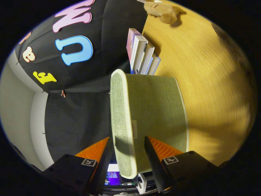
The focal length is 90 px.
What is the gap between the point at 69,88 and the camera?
1.058 m

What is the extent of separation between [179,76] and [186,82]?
0.033 m

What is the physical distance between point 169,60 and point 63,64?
2.988 feet

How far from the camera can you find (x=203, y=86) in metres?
0.144

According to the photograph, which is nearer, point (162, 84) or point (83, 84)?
point (162, 84)

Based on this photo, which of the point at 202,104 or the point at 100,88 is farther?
the point at 100,88

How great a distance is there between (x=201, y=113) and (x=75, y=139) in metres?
1.132

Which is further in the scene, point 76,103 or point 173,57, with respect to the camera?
point 76,103

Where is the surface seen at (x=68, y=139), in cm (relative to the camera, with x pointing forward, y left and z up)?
(76.1, 73.3, -56.2)

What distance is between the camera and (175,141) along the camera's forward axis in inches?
6.31

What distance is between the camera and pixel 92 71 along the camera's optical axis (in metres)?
0.845

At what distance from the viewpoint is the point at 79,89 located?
107.6 centimetres

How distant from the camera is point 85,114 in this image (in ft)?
3.124

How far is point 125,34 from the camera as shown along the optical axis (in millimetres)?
470

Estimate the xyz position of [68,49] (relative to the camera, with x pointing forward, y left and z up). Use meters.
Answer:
(0.478, 0.499, 0.467)

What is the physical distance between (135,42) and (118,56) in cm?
50.6

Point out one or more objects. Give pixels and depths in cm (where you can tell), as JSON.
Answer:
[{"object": "wooden table", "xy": [213, 81]}, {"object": "black booth wall", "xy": [75, 117], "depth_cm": 91.8}, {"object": "green fabric storage box", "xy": [158, 108], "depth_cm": 17.6}, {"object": "tan plush toy", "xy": [162, 10]}]

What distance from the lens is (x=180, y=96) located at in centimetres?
20.9
